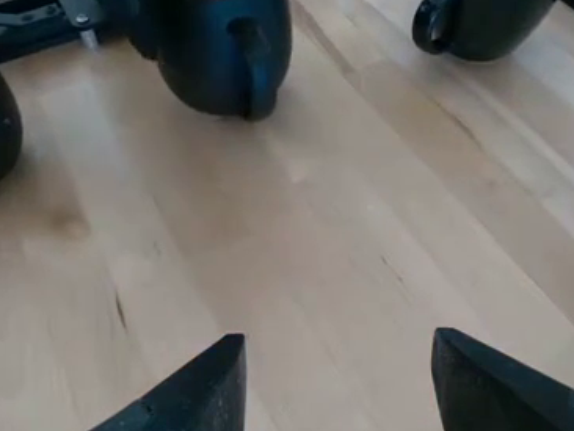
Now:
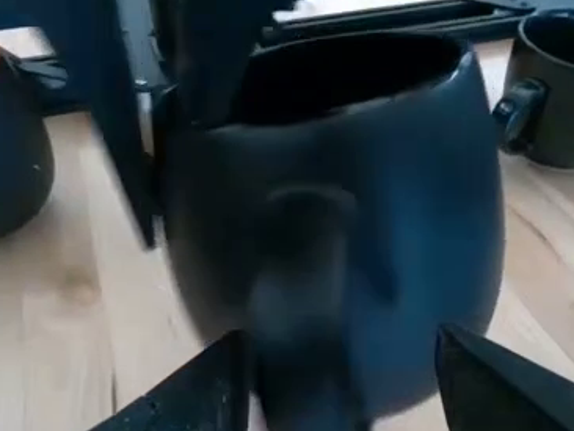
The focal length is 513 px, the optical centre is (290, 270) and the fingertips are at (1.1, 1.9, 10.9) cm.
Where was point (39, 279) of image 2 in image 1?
[32, 223]
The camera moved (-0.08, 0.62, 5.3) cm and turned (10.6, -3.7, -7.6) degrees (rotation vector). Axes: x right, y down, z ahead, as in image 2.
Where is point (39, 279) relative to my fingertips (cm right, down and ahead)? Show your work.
Same point in image 1: (32, 223)
Lens distortion: small
Corrected for the turn = (32, 223) rotated by (-10.6, 3.7, 7.6) degrees = (75, 287)
Disparity in x = 75 − 39 = 36 px
Pixels from centre = 75 − 290 = -215 px
Depth = (focal length × move right − pixels from centre × move ahead) / disparity = (513 × (-0.08) − (-215) × 5.3) / 36 = (-41.04 − (-1139.5)) / 36 = 1098.46 / 36 = 30.5 cm
Right of the camera = (x − centre x) × depth / focal length = (39 − 290) × 30.5 / 513 = -14.9 cm
Down from the camera = (y − centre y) × depth / focal length = (279 − 270) × 30.5 / 513 = 0.5 cm
Offset = (right, down, depth) − fingertips = (-14.9, 0.5, 30.5) − (1.1, 1.9, 10.9) = (-16.0, -1.4, 19.6) cm
Between the fingers? no
